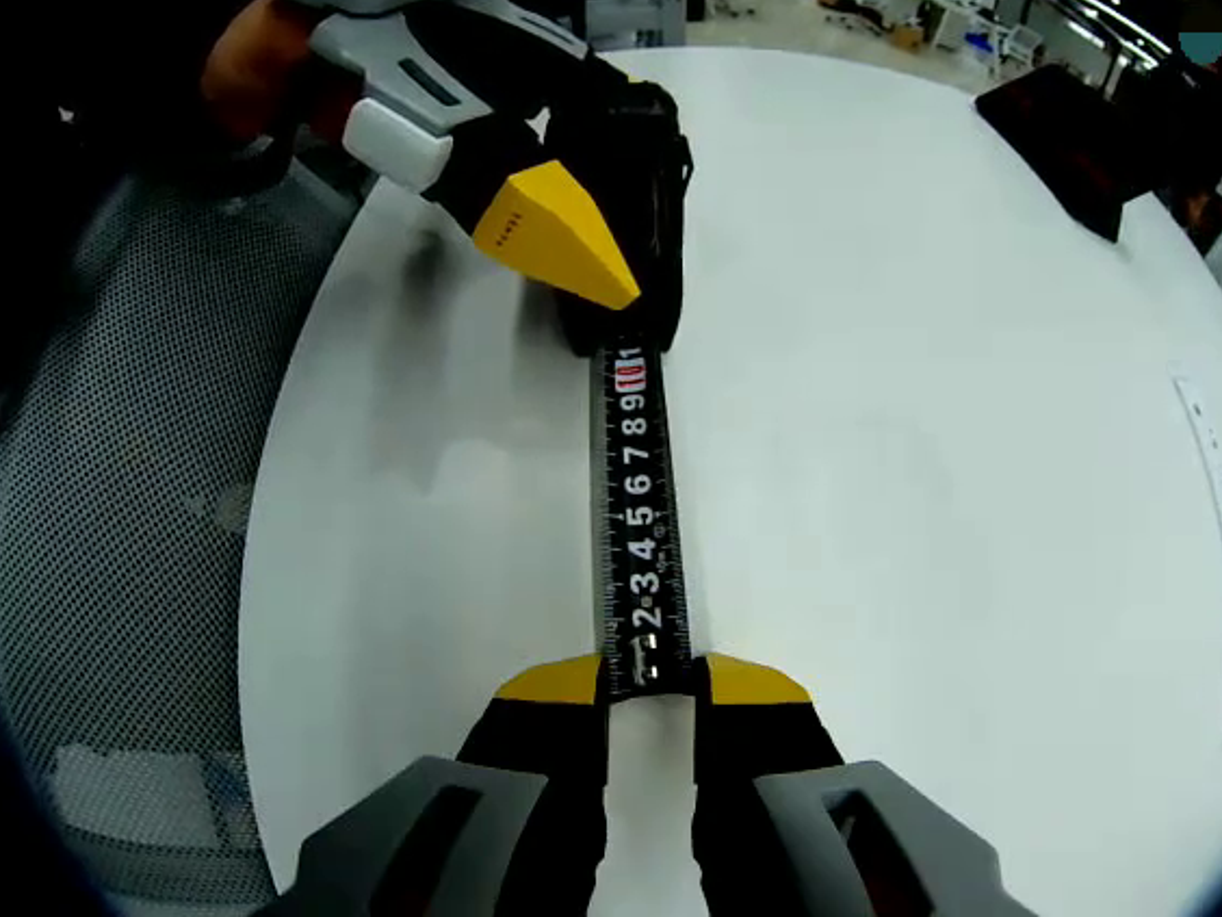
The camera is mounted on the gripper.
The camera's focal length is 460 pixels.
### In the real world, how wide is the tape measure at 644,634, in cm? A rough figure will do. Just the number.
2

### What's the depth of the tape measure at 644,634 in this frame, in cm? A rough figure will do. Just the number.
11

